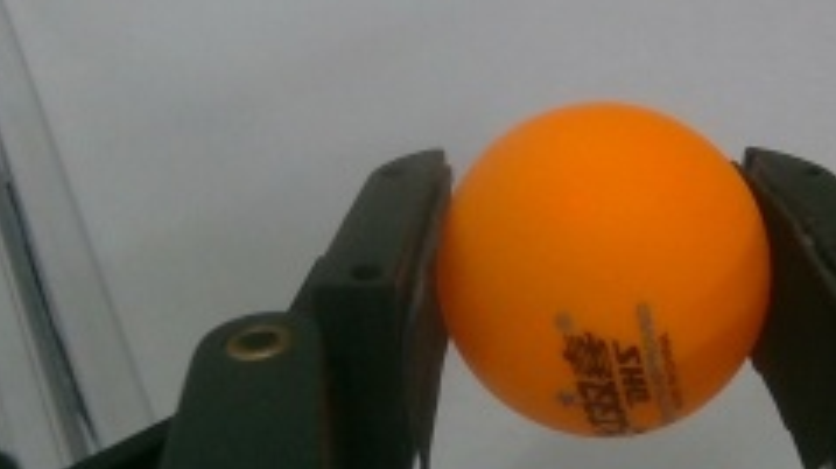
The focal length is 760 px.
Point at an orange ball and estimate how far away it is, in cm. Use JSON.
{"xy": [606, 239], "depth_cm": 7.5}
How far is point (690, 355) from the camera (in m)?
0.078
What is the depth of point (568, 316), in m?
0.077
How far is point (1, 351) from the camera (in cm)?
17.1
